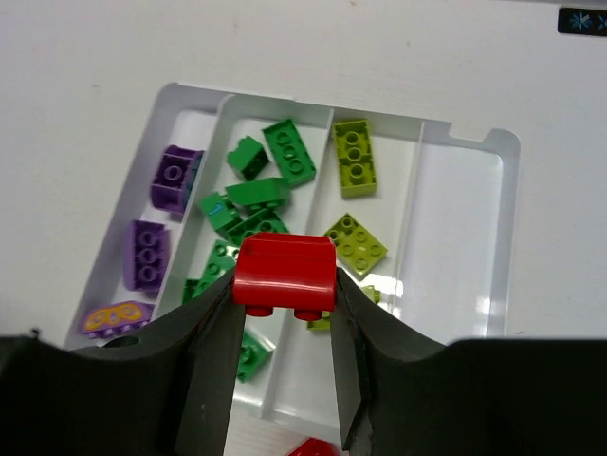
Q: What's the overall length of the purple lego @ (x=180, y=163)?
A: Around 6.1 centimeters, longest side.
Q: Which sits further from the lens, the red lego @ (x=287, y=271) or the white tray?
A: Looks like the white tray.
